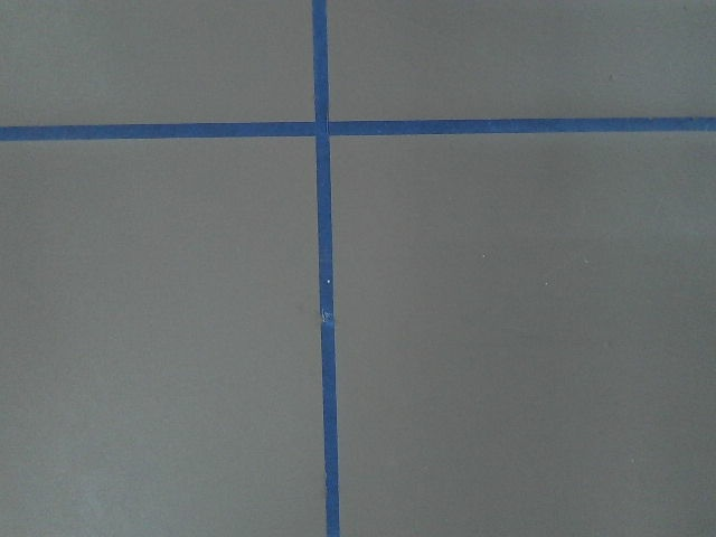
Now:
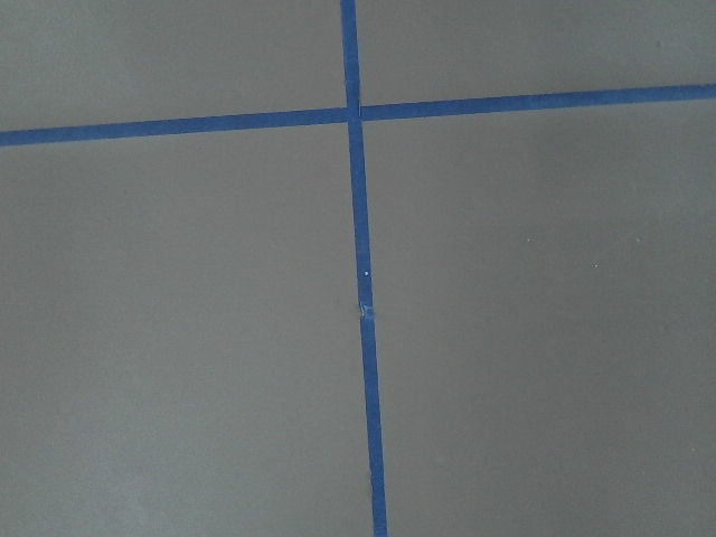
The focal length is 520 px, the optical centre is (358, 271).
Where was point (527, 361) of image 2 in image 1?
[478, 372]
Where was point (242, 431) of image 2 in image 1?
[201, 430]
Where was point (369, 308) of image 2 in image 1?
[330, 315]
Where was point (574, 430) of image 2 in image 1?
[520, 438]
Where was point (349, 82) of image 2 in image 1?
[319, 97]
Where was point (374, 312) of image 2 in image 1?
[334, 319]
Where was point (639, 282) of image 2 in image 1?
[585, 300]
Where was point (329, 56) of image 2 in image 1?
[300, 72]
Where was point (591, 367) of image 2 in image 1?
[538, 379]
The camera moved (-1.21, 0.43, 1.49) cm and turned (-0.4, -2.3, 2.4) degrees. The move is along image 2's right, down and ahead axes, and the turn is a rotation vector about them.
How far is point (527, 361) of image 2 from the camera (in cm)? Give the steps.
In image 1: (478, 372)
Lens distortion: small
Corrected for the turn = (478, 372) rotated by (0.4, 2.3, -2.4) degrees = (504, 364)
Disparity in x = 504 − 527 = -23 px
Pixels from centre = 504 − 358 = 146 px
Depth = (focal length × move right − pixels from centre × move ahead) / disparity = (520 × (-1.21) − 146 × 1.49) / (-23) = (-629.2 − 217.54) / (-23) = -846.74 / (-23) = 36.8 cm
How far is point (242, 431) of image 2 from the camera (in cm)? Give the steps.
In image 1: (201, 430)
Lens distortion: small
Corrected for the turn = (201, 430) rotated by (0.4, 2.3, -2.4) degrees = (230, 430)
Disparity in x = 230 − 242 = -12 px
Pixels from centre = 230 − 358 = -128 px
Depth = (focal length × move right − pixels from centre × move ahead) / disparity = (520 × (-1.21) − (-128) × 1.49) / (-12) = (-629.2 − (-190.72)) / (-12) = -438.48 / (-12) = 36.5 cm
